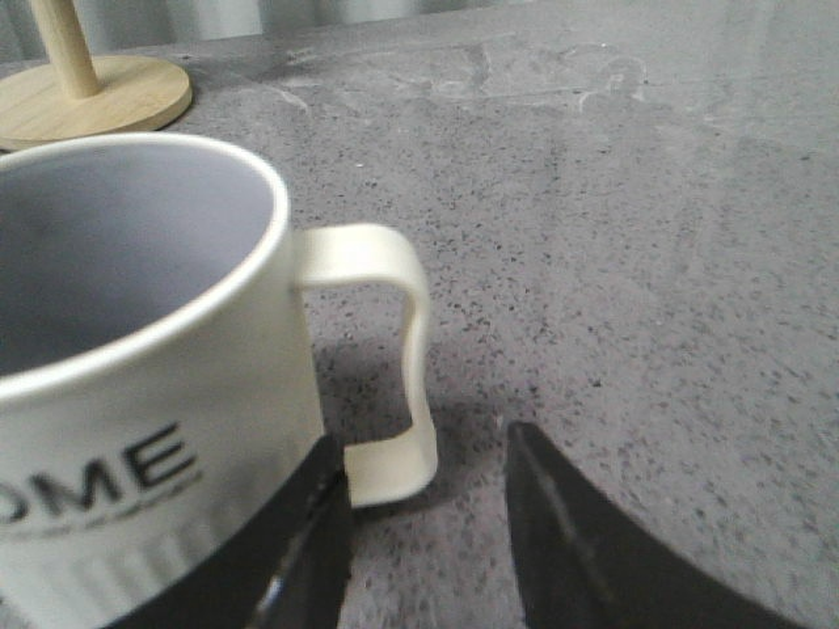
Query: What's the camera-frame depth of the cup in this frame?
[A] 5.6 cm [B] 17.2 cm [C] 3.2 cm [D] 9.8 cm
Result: [D]
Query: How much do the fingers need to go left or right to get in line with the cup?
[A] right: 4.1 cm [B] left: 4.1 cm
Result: [B]
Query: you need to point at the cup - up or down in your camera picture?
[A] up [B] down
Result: [A]
